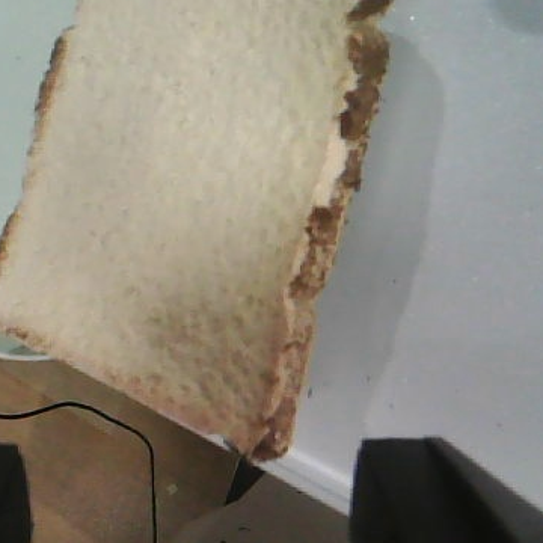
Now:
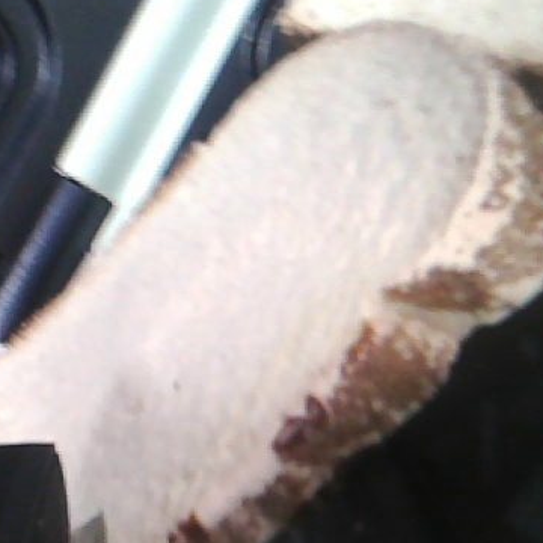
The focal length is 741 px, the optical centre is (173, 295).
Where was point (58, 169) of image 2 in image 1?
out of view
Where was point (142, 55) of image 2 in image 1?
out of view
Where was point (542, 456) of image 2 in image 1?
out of view
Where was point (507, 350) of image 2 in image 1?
out of view
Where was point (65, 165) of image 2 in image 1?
out of view
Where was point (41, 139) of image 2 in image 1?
out of view
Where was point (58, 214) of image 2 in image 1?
out of view
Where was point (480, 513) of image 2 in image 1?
on the gripper
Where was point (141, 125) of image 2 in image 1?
out of view
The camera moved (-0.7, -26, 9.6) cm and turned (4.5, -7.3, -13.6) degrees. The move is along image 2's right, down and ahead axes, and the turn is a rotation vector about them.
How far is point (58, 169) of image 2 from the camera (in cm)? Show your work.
In image 1: out of view, so can't triangulate
Estimated depth ≈ 20.8 cm
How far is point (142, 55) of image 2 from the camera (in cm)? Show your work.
In image 1: out of view, so can't triangulate
Estimated depth ≈ 20.5 cm
